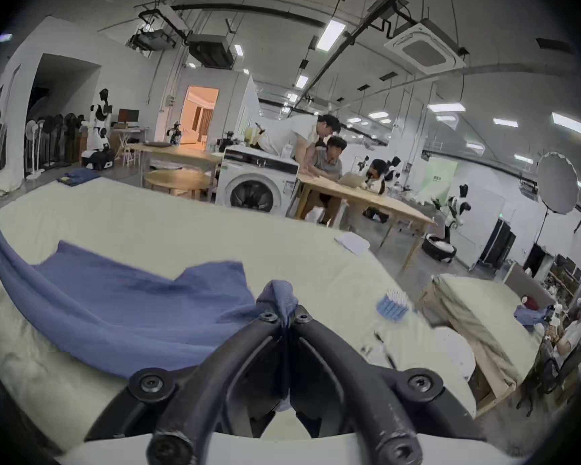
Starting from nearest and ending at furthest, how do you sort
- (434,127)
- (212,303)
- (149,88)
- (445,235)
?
(212,303) → (445,235) → (149,88) → (434,127)

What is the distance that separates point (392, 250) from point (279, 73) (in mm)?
7935

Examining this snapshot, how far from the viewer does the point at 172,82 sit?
12.870ft

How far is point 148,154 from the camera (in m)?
1.234

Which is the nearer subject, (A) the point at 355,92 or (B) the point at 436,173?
(B) the point at 436,173

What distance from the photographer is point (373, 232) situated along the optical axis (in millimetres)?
3335

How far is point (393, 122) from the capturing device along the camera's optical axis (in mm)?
5828

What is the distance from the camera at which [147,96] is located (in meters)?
3.694

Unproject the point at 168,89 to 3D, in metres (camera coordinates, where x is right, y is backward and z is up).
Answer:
(-3.711, -3.917, 4.311)

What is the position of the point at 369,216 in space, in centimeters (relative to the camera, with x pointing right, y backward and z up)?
(184.0, -419.4, 34.8)

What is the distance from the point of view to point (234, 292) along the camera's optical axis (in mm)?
433

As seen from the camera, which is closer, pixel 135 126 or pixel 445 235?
pixel 445 235

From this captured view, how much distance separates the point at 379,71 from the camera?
5060mm

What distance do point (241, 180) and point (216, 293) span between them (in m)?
1.150

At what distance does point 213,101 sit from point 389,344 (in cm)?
709.6

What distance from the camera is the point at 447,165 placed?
3.484m

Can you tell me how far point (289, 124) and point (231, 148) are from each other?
0.707 metres

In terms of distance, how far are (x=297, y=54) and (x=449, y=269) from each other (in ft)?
28.936

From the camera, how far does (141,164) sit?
140.1cm

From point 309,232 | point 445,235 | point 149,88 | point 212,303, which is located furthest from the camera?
point 149,88

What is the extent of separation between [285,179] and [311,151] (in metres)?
0.714

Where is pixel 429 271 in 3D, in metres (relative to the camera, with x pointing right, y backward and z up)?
(2.173, -2.464, -0.634)

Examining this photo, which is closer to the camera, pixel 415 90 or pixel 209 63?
pixel 209 63
